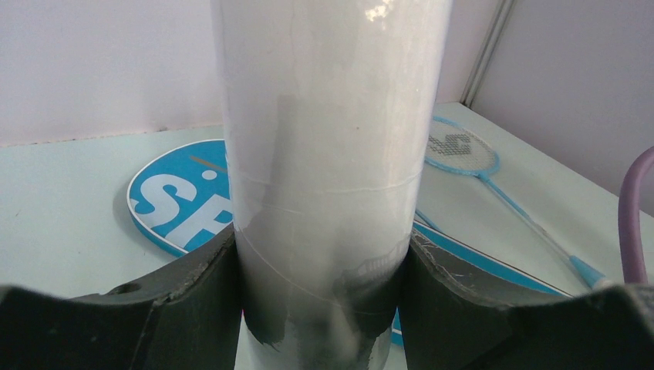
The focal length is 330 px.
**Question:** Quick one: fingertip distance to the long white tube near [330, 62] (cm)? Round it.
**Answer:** 9

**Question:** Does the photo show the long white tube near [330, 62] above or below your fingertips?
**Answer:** above

